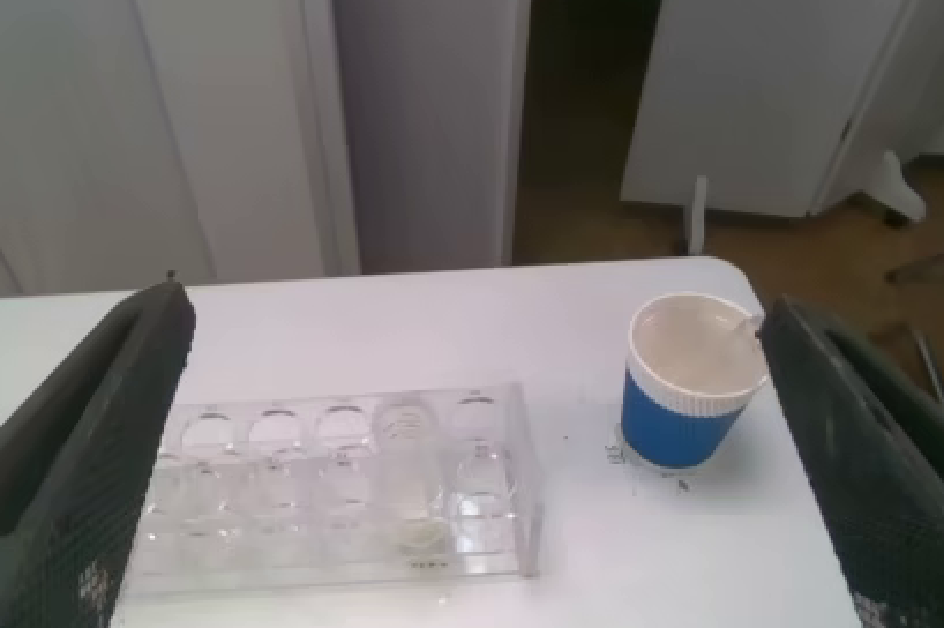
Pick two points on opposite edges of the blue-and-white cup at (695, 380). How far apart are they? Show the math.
Actual size ≈ 10.1 cm
Endpoints: (688, 467), (703, 294)
Apparent size = sqrt((703 - 688)^2 + (467 - 294)^2) = 174 px
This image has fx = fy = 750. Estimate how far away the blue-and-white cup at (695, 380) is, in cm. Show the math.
Distance from the camera = focal length * actual size / apparent size = 750 * 10.1 / 174 = 43.5 cm
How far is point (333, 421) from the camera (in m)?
0.419
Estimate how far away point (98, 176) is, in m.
1.333
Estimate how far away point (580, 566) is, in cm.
41.8
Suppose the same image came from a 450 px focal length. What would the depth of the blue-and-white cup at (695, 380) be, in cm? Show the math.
Distance from the camera = focal length * actual size / apparent size = 450 * 10.1 / 174 = 26.1 cm
